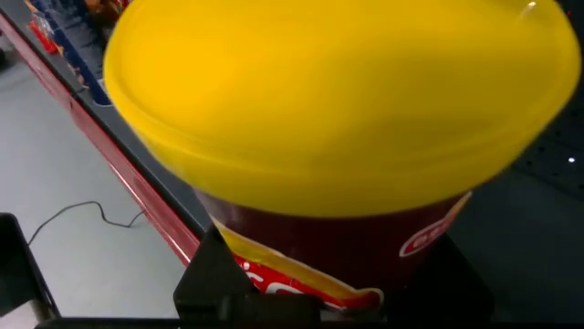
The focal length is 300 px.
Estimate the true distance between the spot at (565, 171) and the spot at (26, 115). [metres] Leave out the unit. 2.392
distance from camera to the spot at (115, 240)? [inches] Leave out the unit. 49.7
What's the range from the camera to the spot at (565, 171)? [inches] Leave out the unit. 11.2
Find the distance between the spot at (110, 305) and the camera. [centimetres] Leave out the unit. 111.2
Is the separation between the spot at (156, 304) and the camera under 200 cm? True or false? True
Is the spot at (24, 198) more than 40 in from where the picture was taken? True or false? True
